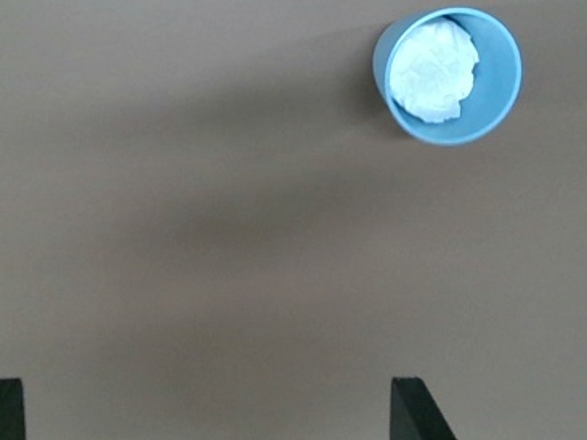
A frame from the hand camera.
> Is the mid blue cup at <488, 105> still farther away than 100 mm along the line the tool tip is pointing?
yes
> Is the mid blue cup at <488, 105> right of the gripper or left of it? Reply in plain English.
Looks like right.
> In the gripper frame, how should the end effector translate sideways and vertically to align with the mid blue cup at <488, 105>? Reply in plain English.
The gripper should go 160 mm right and 74 mm up.
